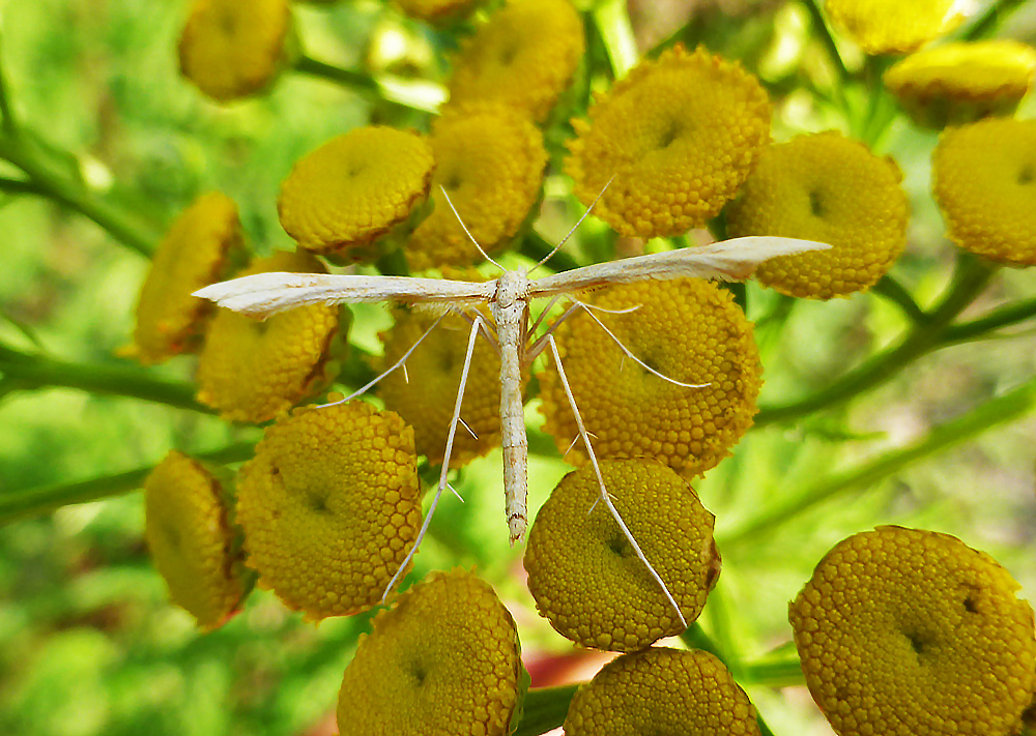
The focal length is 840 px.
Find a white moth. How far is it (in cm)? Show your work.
Position in the image: (506, 335)
Edges: (195, 294), (827, 247)
Apparent size = √((827 − 195)² + (294 − 247)²) = 634 px
Physical size ≈ 2.4 cm
Depth = focal length × physical size ÷ apparent size = 840 × 2.4 ÷ 634 = 3.2 cm
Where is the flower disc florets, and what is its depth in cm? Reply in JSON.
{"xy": [644, 396], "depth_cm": 3.2}
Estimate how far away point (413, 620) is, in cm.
3.0
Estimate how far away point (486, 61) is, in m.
0.041
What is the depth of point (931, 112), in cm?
3.7
